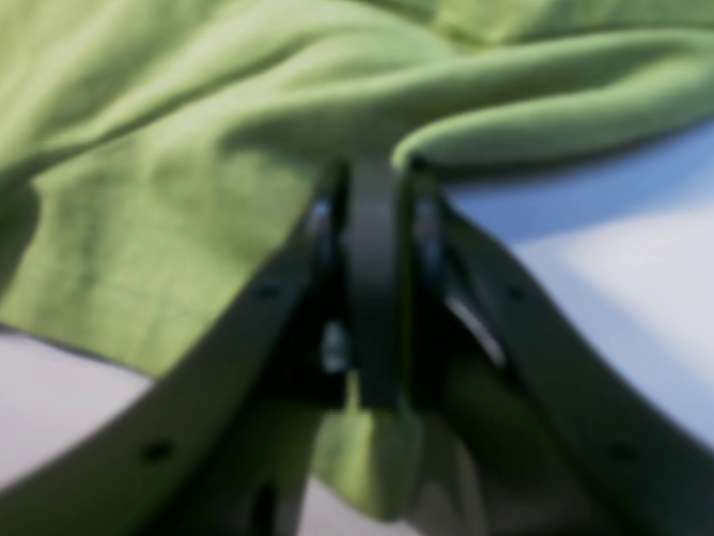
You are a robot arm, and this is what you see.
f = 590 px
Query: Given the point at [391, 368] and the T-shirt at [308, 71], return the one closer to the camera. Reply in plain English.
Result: In the depth comparison of the point at [391, 368] and the T-shirt at [308, 71], the closer one is the point at [391, 368].
